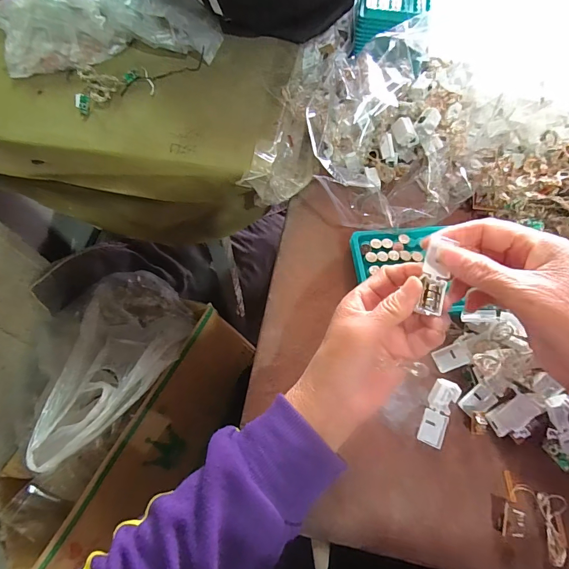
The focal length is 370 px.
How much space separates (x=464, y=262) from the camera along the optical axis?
0.242 m

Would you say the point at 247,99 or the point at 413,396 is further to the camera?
the point at 247,99

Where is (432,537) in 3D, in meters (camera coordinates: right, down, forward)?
(0.111, 0.190, 0.290)

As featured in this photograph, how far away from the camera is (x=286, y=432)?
0.258 meters

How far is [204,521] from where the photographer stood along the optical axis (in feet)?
0.774

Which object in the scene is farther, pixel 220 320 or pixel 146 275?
pixel 146 275

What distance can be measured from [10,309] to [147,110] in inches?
18.40

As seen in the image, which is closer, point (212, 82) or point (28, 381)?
point (212, 82)

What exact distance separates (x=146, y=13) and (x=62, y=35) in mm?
128

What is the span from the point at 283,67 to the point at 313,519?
0.504m

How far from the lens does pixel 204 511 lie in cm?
23.8

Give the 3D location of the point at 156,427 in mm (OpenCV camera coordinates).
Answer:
(-193, 212, 548)

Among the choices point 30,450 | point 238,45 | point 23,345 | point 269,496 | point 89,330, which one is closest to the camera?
point 269,496

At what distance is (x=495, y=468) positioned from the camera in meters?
0.315

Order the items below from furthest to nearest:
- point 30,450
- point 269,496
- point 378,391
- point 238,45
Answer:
point 238,45 → point 30,450 → point 378,391 → point 269,496

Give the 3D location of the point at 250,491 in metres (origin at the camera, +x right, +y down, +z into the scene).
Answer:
(-0.023, 0.136, 0.247)

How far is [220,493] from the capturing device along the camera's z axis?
243 mm

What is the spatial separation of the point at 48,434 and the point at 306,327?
31.7 centimetres

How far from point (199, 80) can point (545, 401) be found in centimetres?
50.6

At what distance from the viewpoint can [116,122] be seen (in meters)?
0.439

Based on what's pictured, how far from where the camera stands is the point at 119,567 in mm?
233

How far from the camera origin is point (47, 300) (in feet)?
2.328

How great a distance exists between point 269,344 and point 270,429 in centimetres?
10.1
